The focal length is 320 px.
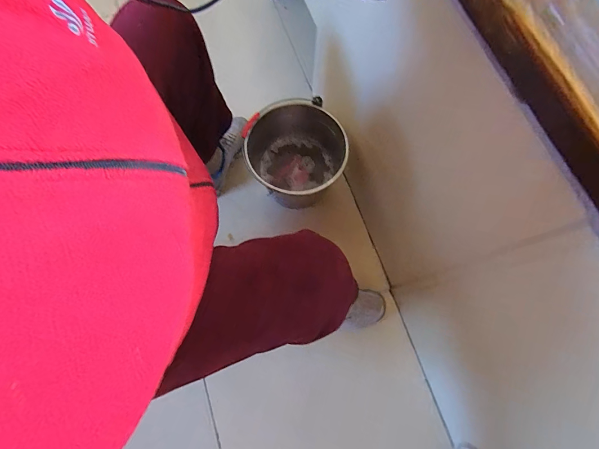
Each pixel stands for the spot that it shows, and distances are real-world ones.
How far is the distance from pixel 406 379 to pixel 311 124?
2.412 ft

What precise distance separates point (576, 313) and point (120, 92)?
86.9 centimetres

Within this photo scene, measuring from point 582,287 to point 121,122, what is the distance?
82.8 cm

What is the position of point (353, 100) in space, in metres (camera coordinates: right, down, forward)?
(0.150, -0.341, 0.870)

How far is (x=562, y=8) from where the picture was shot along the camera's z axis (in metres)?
0.28

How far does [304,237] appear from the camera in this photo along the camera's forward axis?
425 mm

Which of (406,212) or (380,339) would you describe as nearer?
(406,212)

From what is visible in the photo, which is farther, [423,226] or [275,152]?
[275,152]

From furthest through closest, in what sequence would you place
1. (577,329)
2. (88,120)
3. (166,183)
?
1. (577,329)
2. (166,183)
3. (88,120)

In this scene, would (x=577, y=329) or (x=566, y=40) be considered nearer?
(x=566, y=40)

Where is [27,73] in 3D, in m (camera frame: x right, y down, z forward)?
(-0.165, -0.091, 0.191)

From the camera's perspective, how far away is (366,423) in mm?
832

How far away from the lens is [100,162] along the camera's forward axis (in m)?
0.21

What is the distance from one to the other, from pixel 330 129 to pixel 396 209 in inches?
10.35

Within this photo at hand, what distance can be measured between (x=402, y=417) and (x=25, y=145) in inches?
36.96

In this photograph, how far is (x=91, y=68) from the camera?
0.723 ft

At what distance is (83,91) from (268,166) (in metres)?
0.65

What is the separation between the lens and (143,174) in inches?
9.09

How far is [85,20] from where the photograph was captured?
0.23 metres

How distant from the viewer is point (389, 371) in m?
0.89

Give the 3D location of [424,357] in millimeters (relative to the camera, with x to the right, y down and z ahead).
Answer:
(330, 352, 834)

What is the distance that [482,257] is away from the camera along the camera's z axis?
72.9 cm

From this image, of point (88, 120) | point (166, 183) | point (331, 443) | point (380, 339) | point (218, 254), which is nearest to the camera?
point (88, 120)
